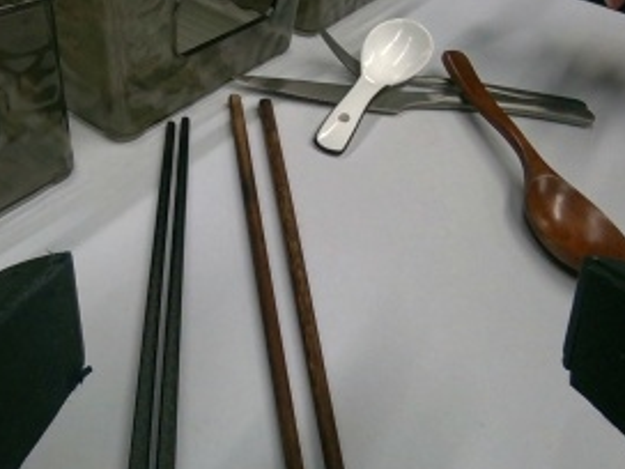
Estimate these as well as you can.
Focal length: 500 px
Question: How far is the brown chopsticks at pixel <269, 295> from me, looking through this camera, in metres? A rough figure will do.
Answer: 0.19 metres

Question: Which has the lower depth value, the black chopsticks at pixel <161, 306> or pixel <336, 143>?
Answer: the black chopsticks at pixel <161, 306>

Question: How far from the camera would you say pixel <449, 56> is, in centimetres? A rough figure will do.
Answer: 32 centimetres

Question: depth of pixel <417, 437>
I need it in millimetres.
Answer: 165 millimetres

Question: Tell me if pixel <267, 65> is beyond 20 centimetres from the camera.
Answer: yep

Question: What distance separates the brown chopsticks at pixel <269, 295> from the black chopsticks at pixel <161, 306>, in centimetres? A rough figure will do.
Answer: 4 centimetres

